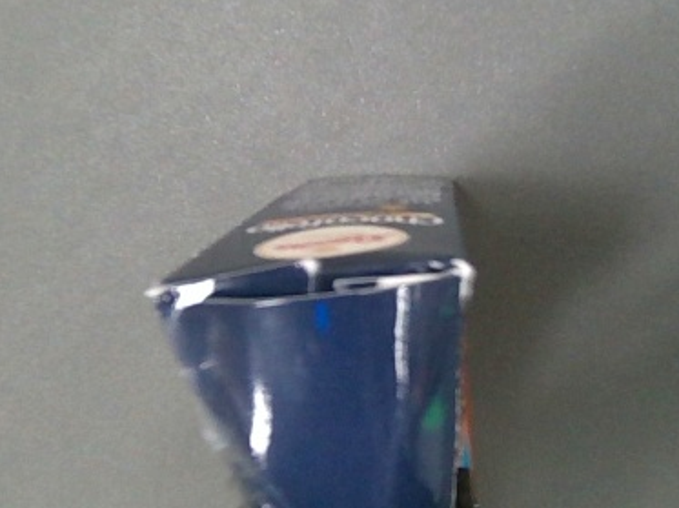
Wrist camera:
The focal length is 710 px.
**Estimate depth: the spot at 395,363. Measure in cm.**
8.4 centimetres

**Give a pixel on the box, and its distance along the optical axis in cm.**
339,403, 8.5 centimetres

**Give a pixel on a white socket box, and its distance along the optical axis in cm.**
not in the image

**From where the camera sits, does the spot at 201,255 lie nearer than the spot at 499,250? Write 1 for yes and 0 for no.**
1

